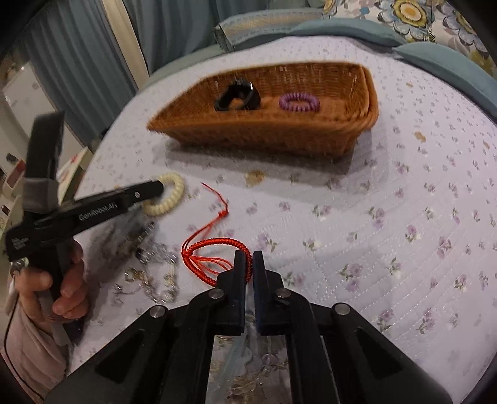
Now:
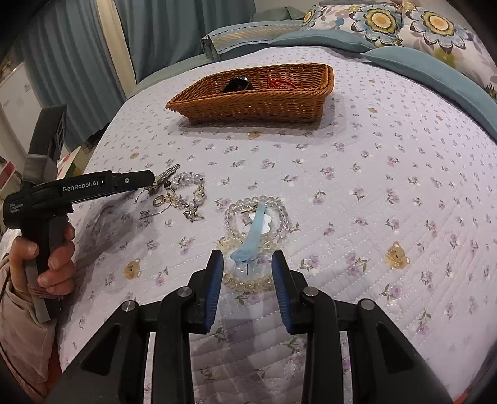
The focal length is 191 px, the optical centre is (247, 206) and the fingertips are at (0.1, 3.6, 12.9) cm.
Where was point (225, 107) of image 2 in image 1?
[216, 133]
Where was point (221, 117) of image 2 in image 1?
[214, 141]
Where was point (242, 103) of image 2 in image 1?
[238, 130]
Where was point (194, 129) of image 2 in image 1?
[182, 157]
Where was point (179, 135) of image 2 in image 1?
[163, 166]
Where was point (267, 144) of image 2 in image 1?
[271, 202]
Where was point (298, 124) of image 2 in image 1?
[319, 161]
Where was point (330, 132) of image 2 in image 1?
[366, 181]
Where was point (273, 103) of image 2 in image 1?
[283, 133]
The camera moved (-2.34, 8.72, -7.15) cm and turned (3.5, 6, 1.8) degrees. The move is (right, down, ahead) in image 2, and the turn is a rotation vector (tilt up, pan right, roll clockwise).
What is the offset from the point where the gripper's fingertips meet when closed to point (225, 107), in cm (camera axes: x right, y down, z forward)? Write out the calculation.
Match in image 1: (216, 133)
Lens distortion: too large to triangulate
Depth by eye: about 26.7 cm
Right of the camera: about -3.5 cm
Down from the camera: about -15.4 cm
From the fingertips = (right, down, depth) - fingertips = (-3.5, -15.4, 26.7) - (0.1, 3.6, 12.9) = (-3.6, -19.0, 13.8) cm
Between the fingers? no
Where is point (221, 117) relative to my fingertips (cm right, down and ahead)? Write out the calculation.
Match in image 1: (214, 141)
Lens distortion: too large to triangulate
Depth by eye: about 29.7 cm
Right of the camera: about -4.5 cm
Down from the camera: about -15.2 cm
From the fingertips = (right, down, depth) - fingertips = (-4.5, -15.2, 29.7) - (0.1, 3.6, 12.9) = (-4.6, -18.8, 16.8) cm
Between the fingers? no
